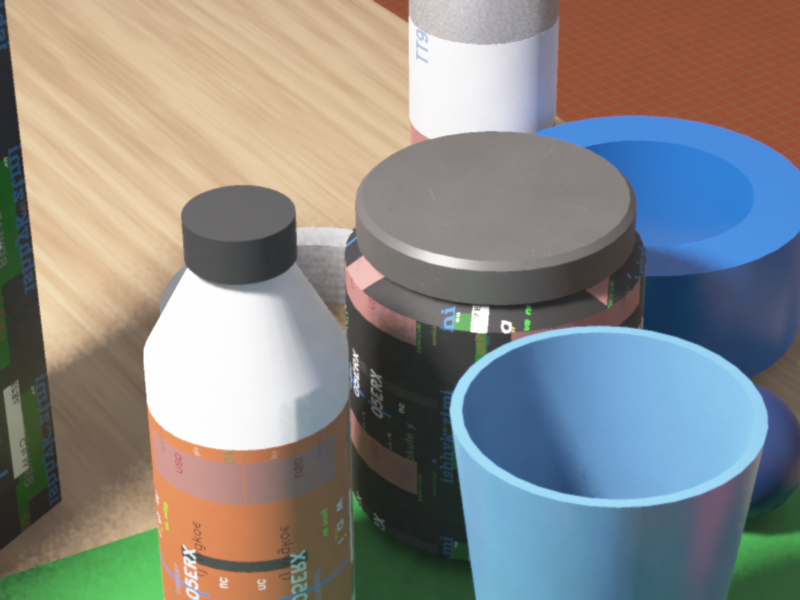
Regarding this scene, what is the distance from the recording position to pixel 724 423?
1.894 feet

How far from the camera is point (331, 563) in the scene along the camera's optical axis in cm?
61.5

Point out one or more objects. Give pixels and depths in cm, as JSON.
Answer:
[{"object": "jar", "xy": [466, 291], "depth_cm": 61.8}]

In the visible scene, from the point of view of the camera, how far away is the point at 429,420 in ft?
2.103

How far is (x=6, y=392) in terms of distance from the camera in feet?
2.174

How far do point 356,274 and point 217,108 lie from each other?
31.1 cm

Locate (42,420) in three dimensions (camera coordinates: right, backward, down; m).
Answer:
(-0.111, -0.683, 0.037)

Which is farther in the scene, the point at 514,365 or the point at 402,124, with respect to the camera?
the point at 402,124

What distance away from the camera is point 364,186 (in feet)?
2.136

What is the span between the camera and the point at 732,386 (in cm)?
57.2

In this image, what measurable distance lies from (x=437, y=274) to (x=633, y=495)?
82mm

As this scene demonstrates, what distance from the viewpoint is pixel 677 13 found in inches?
110.37

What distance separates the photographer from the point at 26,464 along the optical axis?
68.2 centimetres

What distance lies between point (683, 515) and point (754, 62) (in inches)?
86.88

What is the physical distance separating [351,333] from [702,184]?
19.7 centimetres

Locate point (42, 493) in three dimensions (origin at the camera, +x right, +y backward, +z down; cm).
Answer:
(-11.3, -69.3, 6.1)

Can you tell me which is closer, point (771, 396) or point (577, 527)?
point (577, 527)

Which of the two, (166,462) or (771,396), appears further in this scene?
(771,396)
